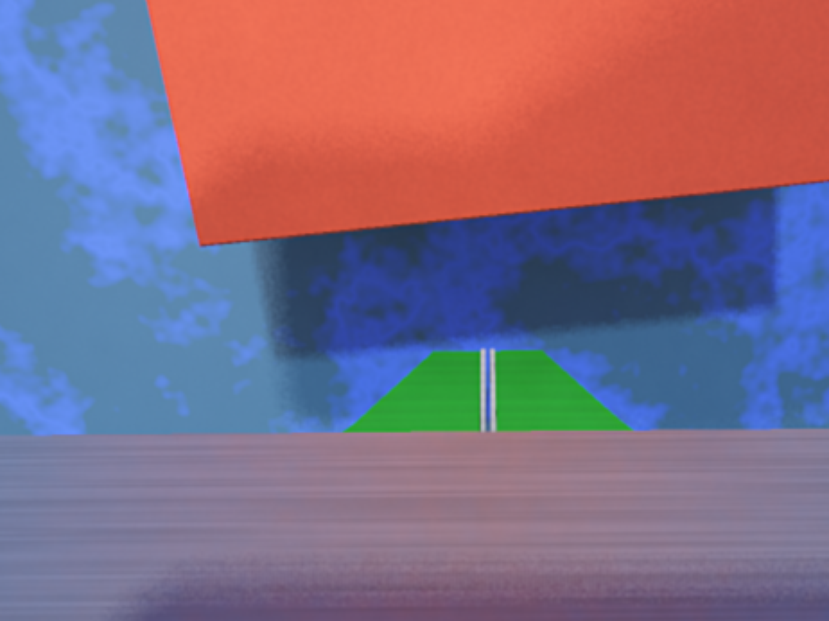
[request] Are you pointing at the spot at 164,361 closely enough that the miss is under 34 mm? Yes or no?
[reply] No.
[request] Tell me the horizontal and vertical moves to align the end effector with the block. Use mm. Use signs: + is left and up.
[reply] (-1, 59)
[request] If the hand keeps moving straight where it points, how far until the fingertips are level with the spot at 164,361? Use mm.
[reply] 16
